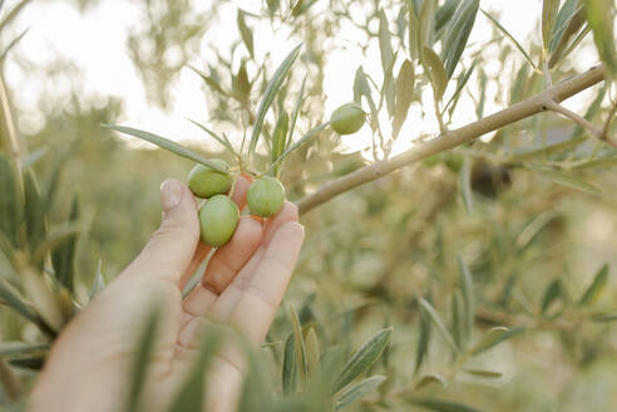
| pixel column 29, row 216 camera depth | 25.5 centimetres |
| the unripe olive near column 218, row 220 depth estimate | 29.3 centimetres |
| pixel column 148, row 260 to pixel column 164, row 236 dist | 1.5 centimetres |
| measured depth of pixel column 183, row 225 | 29.5 centimetres |
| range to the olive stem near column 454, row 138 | 25.8 centimetres |
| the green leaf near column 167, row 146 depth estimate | 25.4 centimetres |
